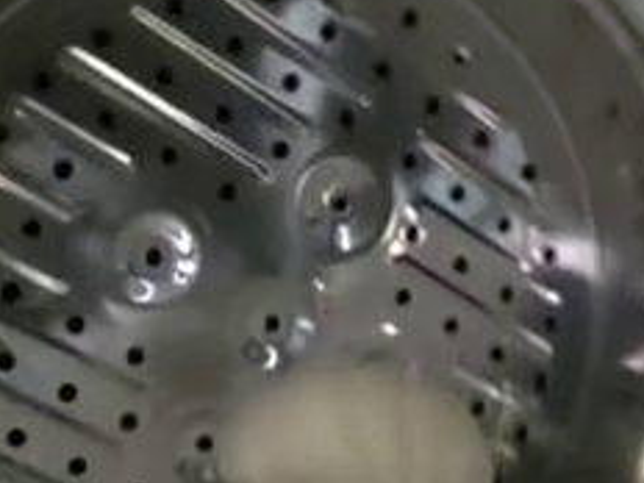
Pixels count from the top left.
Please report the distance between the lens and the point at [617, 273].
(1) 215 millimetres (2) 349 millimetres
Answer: (2) 349 millimetres
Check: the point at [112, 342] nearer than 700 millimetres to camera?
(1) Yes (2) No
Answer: (1) Yes
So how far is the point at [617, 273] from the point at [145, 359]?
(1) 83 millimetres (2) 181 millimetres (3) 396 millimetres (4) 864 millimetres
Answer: (2) 181 millimetres
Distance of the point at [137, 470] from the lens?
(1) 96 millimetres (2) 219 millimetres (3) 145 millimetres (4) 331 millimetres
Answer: (4) 331 millimetres
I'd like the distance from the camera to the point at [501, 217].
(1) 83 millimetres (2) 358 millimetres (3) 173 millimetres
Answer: (2) 358 millimetres
